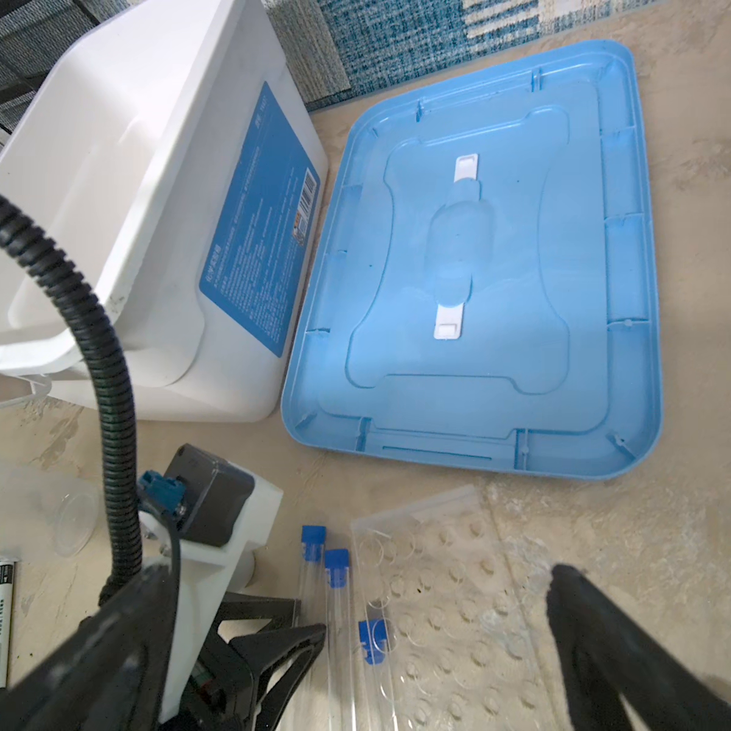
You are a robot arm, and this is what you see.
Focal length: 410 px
Which vertical edge of the frame is the closest one to the blue lid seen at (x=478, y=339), left or right?
Answer: right
Camera's-eye view: which sideways move, left or right, would risk hitting the blue lid?
Answer: right
